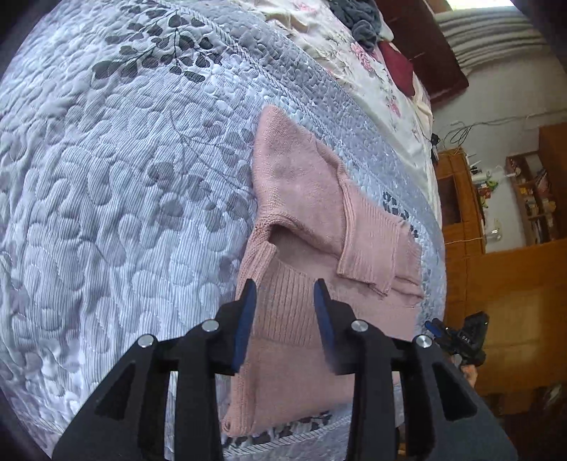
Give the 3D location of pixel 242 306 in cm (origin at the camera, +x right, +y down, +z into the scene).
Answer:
(-1.9, 3.4, 9.5)

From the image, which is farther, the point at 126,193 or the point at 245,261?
the point at 245,261

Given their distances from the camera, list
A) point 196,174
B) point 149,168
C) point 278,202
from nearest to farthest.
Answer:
1. point 149,168
2. point 196,174
3. point 278,202

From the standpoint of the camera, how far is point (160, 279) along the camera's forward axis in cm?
13.7

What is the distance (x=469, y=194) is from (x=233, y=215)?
2241 millimetres

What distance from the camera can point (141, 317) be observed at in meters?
0.12

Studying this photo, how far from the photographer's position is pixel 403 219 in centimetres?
49.2

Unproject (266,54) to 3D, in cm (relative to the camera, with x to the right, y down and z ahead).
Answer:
(-2.9, -28.2, 25.8)

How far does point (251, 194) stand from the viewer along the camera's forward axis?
21.4cm

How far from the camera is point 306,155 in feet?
0.90

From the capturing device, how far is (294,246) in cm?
23.6

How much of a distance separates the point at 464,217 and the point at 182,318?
7.114ft

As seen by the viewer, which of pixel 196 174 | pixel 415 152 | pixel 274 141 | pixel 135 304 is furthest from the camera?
pixel 415 152

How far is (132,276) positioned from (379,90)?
85.7 centimetres

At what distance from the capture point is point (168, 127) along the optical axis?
15.6 cm

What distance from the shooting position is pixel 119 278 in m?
0.12

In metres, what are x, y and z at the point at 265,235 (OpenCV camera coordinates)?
(-0.017, 0.003, 0.192)

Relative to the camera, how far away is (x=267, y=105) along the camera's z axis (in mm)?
239

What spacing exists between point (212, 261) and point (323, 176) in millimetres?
196

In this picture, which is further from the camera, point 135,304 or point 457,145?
point 457,145

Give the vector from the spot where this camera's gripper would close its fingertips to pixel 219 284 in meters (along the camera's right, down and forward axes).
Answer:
(-0.052, 0.007, 0.034)

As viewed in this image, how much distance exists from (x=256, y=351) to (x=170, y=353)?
0.389 ft

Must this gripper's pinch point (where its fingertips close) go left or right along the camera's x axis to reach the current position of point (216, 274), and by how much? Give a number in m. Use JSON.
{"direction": "left", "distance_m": 0.054}

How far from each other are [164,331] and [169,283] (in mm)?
35

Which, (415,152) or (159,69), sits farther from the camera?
(415,152)

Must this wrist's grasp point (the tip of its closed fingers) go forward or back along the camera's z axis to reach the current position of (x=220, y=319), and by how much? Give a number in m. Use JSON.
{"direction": "back", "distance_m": 0.046}

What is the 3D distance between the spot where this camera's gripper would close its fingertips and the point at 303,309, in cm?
11.2
